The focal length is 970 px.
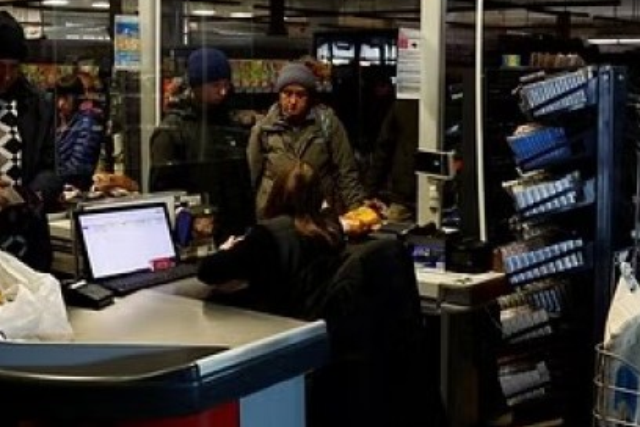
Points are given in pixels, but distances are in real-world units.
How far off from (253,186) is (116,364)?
218 cm

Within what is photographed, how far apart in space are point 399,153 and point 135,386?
3549 mm

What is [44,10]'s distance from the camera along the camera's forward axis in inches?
610

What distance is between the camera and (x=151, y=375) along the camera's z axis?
7.52ft

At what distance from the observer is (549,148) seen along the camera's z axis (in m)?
2.72

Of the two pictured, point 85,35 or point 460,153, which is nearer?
point 460,153

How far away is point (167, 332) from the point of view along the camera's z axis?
2692 millimetres

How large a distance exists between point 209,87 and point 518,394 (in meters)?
2.77

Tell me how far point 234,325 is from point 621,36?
16.8 metres

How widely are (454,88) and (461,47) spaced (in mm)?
3324

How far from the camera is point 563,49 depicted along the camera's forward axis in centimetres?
728

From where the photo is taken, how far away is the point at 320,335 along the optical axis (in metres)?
2.69

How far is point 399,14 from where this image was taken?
52.3 ft

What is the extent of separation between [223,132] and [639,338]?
3506 mm

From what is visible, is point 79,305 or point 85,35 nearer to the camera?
point 79,305

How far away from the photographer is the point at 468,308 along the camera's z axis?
335 cm

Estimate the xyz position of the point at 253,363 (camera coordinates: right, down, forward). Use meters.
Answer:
(-0.17, 0.38, 2.48)

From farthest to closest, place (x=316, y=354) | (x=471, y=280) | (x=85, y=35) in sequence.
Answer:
(x=85, y=35) → (x=471, y=280) → (x=316, y=354)

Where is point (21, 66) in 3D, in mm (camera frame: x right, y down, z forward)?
(-1049, -516, 3515)

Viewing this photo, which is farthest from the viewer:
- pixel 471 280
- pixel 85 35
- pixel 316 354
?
pixel 85 35

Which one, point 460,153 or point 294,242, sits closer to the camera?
point 294,242

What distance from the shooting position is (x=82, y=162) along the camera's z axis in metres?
5.53

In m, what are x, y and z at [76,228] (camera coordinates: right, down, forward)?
(-0.76, 0.05, 3.11)
